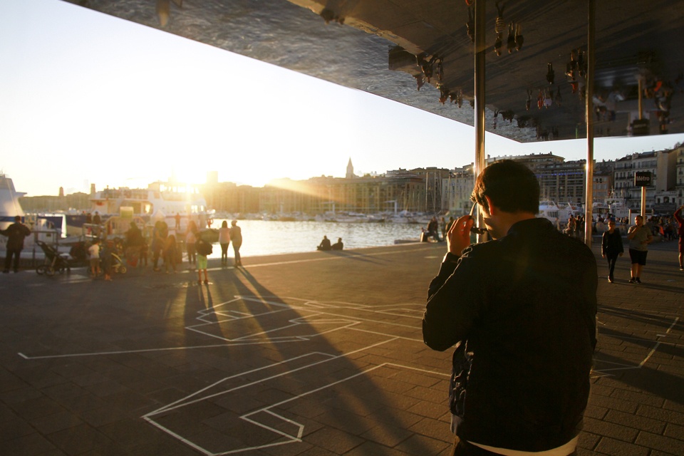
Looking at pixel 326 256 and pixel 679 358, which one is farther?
pixel 326 256

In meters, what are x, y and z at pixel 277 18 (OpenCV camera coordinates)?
(-0.72, -2.36, 4.76)

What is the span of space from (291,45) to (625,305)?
7.45m

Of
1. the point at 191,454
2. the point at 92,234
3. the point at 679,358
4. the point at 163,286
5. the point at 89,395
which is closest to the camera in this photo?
the point at 191,454

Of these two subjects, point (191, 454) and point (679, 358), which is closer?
point (191, 454)

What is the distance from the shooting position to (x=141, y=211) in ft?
107

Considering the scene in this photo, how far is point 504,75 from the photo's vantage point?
6312 millimetres

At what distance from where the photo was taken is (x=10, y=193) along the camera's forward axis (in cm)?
2616

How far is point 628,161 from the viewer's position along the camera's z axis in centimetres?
1434

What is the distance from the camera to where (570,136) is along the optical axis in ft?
32.9

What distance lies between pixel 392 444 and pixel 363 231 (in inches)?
2935

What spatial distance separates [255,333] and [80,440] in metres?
3.12

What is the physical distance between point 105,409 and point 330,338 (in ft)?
9.74

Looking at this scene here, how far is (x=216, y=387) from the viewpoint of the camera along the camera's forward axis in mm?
4246

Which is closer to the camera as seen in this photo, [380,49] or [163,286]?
[380,49]

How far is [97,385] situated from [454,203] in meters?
4.55

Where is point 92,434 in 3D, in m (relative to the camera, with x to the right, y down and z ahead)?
(-1.97, 1.64, 3.35)

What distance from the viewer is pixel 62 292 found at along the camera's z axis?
9.69m

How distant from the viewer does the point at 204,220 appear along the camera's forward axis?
41062 millimetres

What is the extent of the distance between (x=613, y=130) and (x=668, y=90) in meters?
1.65

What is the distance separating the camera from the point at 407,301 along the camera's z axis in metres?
8.63

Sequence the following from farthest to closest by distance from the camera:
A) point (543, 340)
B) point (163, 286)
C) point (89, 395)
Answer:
point (163, 286) → point (89, 395) → point (543, 340)

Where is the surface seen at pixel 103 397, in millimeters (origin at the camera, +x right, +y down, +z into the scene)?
(-2280, 1619, 4055)
